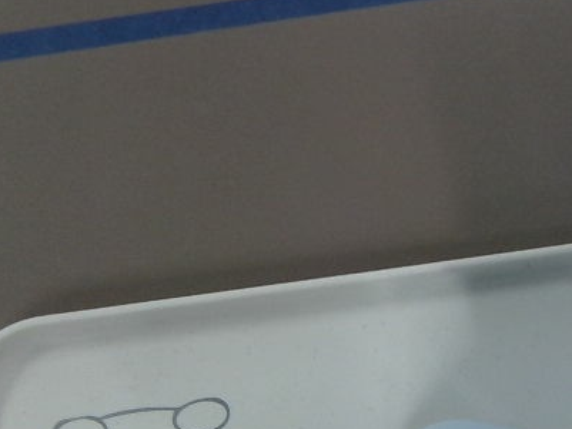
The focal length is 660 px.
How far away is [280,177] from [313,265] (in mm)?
34

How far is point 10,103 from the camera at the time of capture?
9.67 inches

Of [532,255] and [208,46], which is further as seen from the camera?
[208,46]

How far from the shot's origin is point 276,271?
0.780 ft

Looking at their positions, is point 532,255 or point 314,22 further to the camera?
point 314,22

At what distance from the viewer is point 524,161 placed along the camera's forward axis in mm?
241

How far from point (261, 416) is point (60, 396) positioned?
0.227ft

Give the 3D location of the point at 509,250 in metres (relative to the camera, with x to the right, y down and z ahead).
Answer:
(0.082, 0.013, 0.238)

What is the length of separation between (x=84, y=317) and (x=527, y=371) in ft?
0.510

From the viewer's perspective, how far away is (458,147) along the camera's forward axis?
24.2 centimetres

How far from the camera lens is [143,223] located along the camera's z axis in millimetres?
240

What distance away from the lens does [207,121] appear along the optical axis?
0.801 feet

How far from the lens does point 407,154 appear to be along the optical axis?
0.794 ft

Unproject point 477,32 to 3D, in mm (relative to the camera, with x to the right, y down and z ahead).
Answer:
(71, -68, 247)

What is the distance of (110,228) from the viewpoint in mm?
240

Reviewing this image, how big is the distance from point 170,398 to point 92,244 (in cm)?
6.1

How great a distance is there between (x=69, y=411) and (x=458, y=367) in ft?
0.448

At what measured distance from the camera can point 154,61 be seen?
24.7cm

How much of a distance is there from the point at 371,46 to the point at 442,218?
0.226ft

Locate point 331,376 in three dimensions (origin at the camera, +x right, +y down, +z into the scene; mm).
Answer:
(16, 58, 232)
